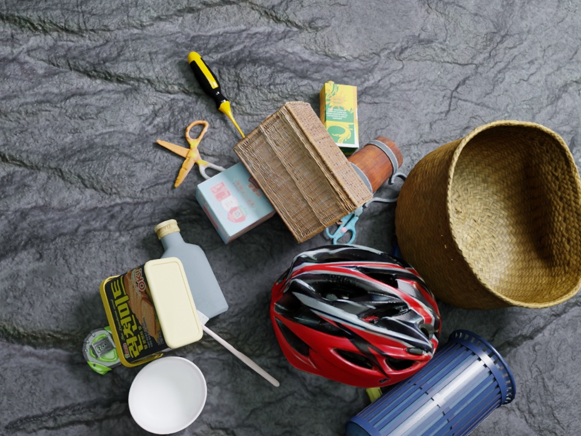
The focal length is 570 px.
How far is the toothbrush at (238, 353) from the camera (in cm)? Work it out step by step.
Opposite edges: (197, 314), (277, 386)
Actual size across the line of sight ≈ 16.1 cm
Apparent size = √((277 - 197)² + (386 - 314)²) = 108 px
Distance = focal length × actual size / apparent size = 570 × 16.1 / 108 = 85.0 cm
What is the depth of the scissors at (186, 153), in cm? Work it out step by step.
Opposite edges: (187, 126), (208, 178)
Actual size across the line of sight ≈ 9.2 cm
Apparent size = √((208 - 187)² + (178 - 126)²) = 56 px
Distance = focal length × actual size / apparent size = 570 × 9.2 / 56 = 93.6 cm
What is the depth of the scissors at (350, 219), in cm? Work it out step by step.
Opposite edges: (323, 233), (371, 202)
Actual size across the line of sight ≈ 10.0 cm
Apparent size = √((371 - 323)² + (233 - 202)²) = 57 px
Distance = focal length × actual size / apparent size = 570 × 10.0 / 57 = 100.0 cm
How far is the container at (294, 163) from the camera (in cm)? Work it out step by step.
Opposite edges: (266, 118), (337, 221)
Actual size across the line of sight ≈ 19.2 cm
Apparent size = √((337 - 266)² + (221 - 118)²) = 125 px
Distance = focal length × actual size / apparent size = 570 × 19.2 / 125 = 87.6 cm
